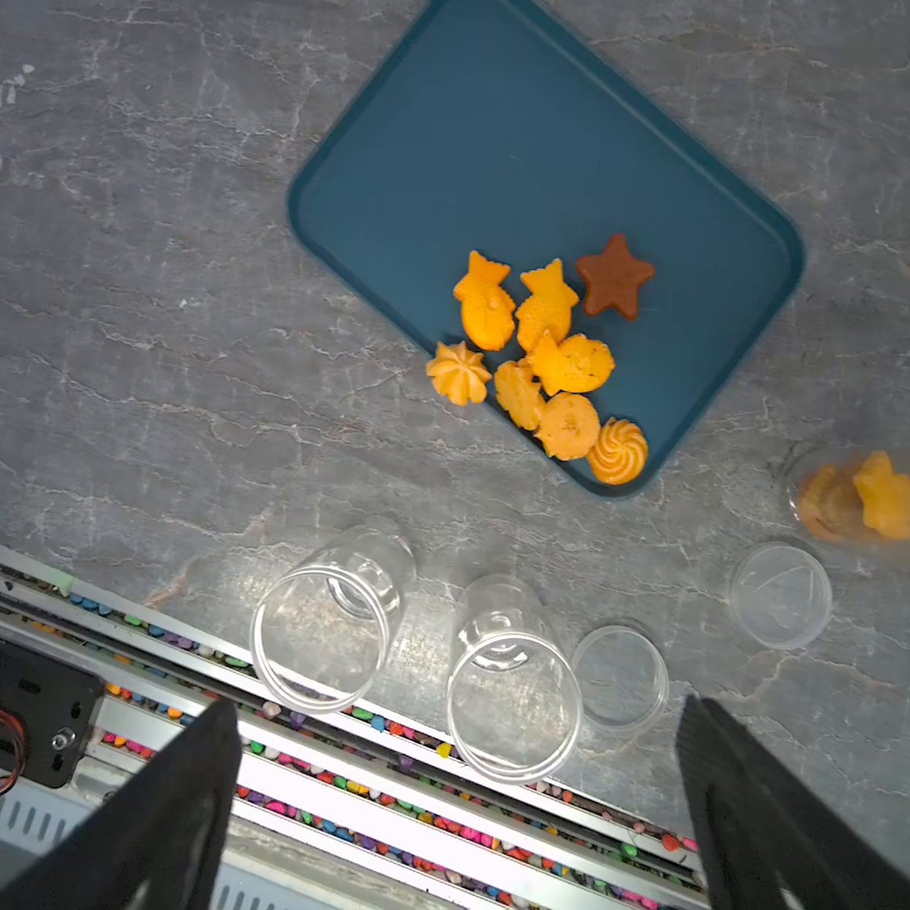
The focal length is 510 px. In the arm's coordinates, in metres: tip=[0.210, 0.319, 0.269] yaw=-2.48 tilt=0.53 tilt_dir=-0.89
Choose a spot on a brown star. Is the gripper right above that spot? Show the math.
Brown star: pixel (615, 277)
Where the gripper would land: (466, 547)
Offset right in the picture ≈ 0.097 m
Offset up in the picture ≈ 0.169 m
Picture right, in the arm's axes = (cos(yaw), sin(yaw)) = (cos(-2.48), sin(-2.48)) = (-0.789, -0.614)
Picture up, in the arm's axes = (-sin(yaw), cos(yaw)) = (0.614, -0.789)
Move = offset right · picture right + offset up · picture up = 0.097 · (-0.789, -0.614) + 0.169 · (0.614, -0.789) = (0.027, -0.193) m
New position = tip + move = (0.210, 0.319) + (0.027, -0.193) = (0.237, 0.126) m
Distance to move = √(0.027² + (-0.193)²) = 0.195 m
Lined up (within 0.02 m)? 0.195 ≥ 0.02, so no
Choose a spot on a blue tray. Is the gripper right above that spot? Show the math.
Blue tray: pixel (500, 158)
Where the gripper would land: (466, 547)
Offset right in the picture ≈ 0.021 m
Offset up in the picture ≈ 0.252 m
Picture right, in the arm's axes = (cos(yaw), sin(yaw)) = (cos(-2.48), sin(-2.48)) = (-0.789, -0.614)
Picture up, in the arm's axes = (-sin(yaw), cos(yaw)) = (0.614, -0.789)
Move = offset right · picture right + offset up · picture up = 0.021 · (-0.789, -0.614) + 0.252 · (0.614, -0.789) = (0.138, -0.212) m
New position = tip + move = (0.210, 0.319) + (0.138, -0.212) = (0.348, 0.107) m
Distance to move = √(0.138² + (-0.212)²) = 0.253 m
Lined up (within 0.02 m)? 0.253 ≥ 0.02, so no
